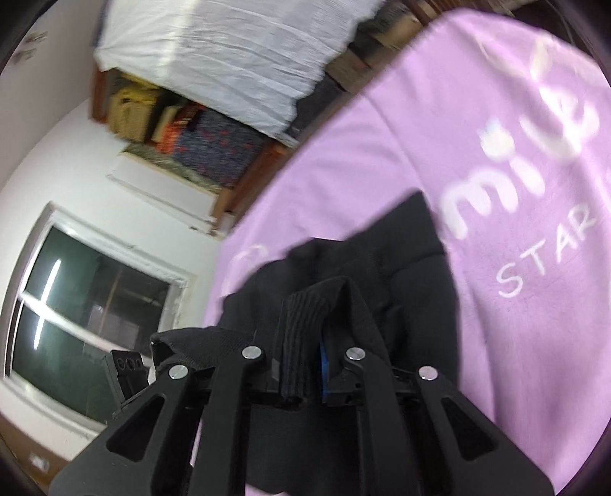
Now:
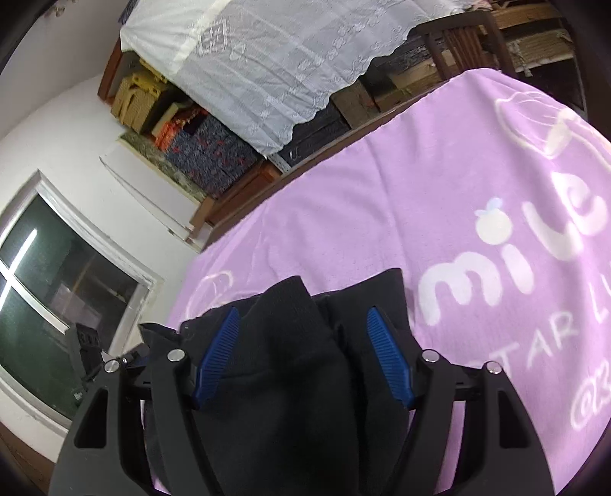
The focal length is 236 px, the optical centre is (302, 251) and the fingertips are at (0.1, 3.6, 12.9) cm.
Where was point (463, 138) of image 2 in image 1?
[455, 76]
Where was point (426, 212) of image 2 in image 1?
[434, 144]
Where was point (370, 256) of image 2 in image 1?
[391, 192]
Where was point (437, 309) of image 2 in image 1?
[463, 223]
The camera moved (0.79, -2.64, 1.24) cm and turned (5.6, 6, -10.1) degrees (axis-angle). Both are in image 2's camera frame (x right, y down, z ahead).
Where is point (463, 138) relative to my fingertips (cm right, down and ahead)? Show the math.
Match in image 1: (455, 76)
Lens distortion: too large to triangulate
Estimated depth ~ 20.2 cm
Right of the camera ~ 18.6 cm
Down from the camera ~ -13.1 cm
Offset = (right, down, depth) - fingertips = (18.6, -13.1, 20.2) - (0.1, 3.6, 12.9) = (18.5, -16.7, 7.3) cm
Between the fingers? no
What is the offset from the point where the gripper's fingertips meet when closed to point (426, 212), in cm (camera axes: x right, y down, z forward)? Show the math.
Match in image 1: (434, 144)
Lens distortion: too large to triangulate
Estimated depth ~ 19.2 cm
Right of the camera ~ 11.3 cm
Down from the camera ~ -3.5 cm
Offset = (right, down, depth) - fingertips = (11.3, -3.5, 19.2) - (0.1, 3.6, 12.9) = (11.2, -7.1, 6.3) cm
Between the fingers? no
